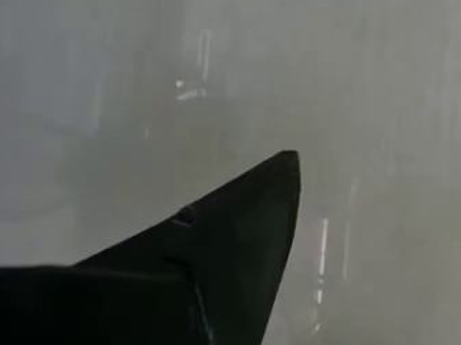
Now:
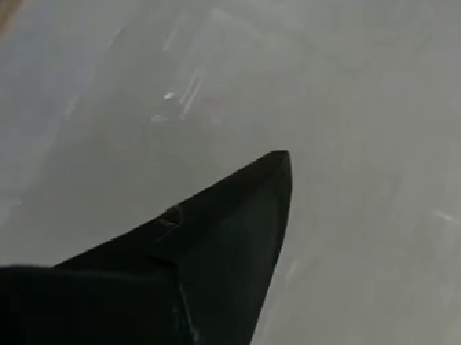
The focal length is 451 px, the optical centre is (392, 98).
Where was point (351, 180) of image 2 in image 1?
[341, 30]
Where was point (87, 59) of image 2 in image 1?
out of view
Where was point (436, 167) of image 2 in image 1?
out of view
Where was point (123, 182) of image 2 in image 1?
[127, 81]
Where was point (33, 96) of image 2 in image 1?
[12, 24]
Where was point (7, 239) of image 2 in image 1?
[47, 153]
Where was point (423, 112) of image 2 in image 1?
out of view
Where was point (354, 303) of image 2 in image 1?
[379, 139]
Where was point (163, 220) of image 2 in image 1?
on the gripper
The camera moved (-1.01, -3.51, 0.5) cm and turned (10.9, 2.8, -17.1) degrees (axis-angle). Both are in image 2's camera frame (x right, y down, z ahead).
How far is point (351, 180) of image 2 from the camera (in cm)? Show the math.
Match in image 1: (341, 30)
Lens distortion: small
With the camera's turn undone = (341, 30) rotated by (-10.9, -2.8, 17.1) degrees = (329, 100)
Disparity in y = 100 - 180 = -80 px
Pixels from centre = 100 - 98 = 2 px
Depth = (focal length * move down - pixels from centre * move ahead) / disparity = (451 * (-3.51) - 2 * 0.5) / (-80) = (-1583.01 - 1) / (-80) = -1584.01 / (-80) = 19.8 cm
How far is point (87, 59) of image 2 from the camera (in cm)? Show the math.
Match in image 1: out of view, so can't triangulate
Depth ~ 15.7 cm
